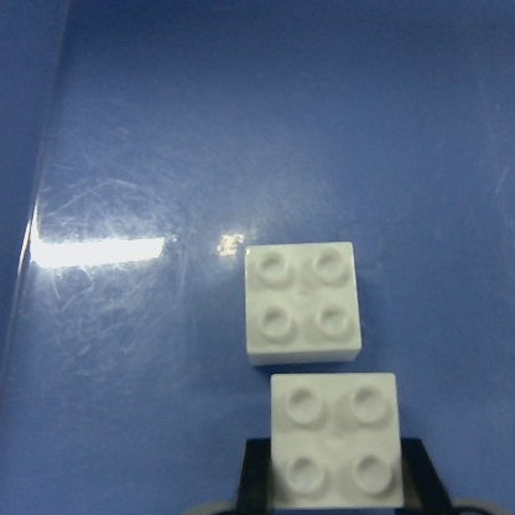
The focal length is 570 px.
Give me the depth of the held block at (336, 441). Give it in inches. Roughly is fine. ~6 in
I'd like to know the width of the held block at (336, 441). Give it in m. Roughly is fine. ~0.03 m
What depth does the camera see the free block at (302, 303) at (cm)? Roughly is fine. ~16 cm
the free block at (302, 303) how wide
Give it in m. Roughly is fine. ~0.03 m
